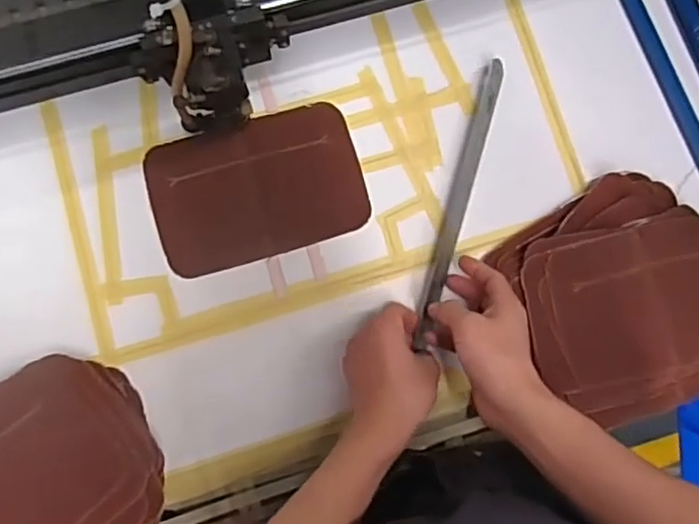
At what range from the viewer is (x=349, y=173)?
617 mm

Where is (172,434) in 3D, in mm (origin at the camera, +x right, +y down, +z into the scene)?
(-160, 156, 594)

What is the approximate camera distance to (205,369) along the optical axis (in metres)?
0.602

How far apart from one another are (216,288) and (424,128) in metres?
0.250

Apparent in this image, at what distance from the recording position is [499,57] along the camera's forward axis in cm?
61.4

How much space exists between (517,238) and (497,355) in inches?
6.15

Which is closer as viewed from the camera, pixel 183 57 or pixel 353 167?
pixel 183 57

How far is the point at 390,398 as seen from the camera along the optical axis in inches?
20.27

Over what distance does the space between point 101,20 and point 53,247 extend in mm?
230

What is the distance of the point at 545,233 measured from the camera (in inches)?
23.54

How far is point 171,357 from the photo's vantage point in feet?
1.967

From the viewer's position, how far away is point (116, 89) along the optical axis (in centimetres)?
60.5

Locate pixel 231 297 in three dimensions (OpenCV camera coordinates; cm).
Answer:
(-11.0, 3.2, 60.6)

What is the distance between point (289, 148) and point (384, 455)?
29.4 centimetres

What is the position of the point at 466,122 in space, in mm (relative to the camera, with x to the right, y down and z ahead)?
(113, -135, 616)

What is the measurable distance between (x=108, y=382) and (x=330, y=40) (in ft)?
1.240

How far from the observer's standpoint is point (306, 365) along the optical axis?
0.609 m

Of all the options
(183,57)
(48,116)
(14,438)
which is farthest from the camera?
(48,116)

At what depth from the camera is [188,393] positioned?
599 mm

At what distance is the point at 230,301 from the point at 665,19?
0.504 m

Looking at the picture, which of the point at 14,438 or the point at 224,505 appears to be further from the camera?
the point at 224,505

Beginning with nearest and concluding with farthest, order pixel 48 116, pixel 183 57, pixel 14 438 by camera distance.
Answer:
pixel 183 57 < pixel 14 438 < pixel 48 116
